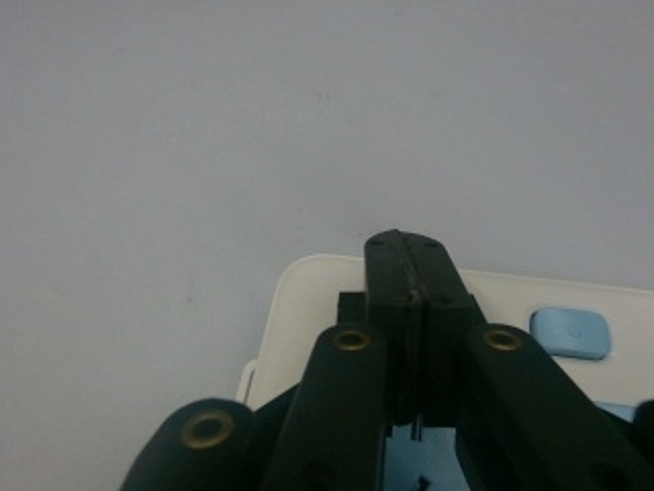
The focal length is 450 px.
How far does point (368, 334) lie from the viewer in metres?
0.071

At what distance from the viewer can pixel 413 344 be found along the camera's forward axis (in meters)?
0.075

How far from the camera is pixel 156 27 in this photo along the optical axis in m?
0.229

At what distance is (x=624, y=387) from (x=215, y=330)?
0.111 metres

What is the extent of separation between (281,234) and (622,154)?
0.141 metres

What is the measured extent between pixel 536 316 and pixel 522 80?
0.448 ft

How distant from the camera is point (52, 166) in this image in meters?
0.180

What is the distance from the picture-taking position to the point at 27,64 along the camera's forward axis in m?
0.216

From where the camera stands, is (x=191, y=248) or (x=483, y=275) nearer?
(x=483, y=275)

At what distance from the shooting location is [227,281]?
14.9cm

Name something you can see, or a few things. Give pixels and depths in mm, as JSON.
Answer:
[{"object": "cream strip", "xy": [642, 311], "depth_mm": 105}]

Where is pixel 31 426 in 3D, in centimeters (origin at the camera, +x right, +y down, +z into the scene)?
(-8.1, 5.0, 12.8)

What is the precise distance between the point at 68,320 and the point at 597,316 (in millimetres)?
153

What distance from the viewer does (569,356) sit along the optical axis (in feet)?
0.330

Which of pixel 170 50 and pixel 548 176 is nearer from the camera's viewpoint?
pixel 548 176

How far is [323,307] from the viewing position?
107 mm

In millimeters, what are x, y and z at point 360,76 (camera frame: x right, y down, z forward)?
(16, -77, 203)

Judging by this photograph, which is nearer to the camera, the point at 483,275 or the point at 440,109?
the point at 483,275
